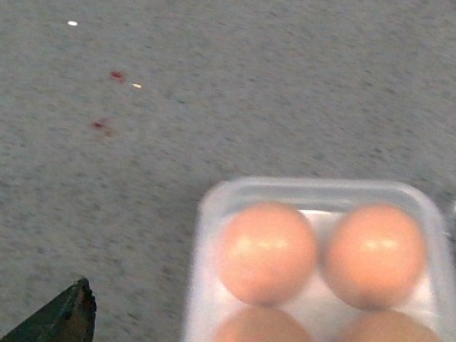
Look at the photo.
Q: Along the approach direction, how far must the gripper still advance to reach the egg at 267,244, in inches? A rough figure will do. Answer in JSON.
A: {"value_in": 3}
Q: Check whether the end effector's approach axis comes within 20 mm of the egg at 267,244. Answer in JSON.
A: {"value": false}
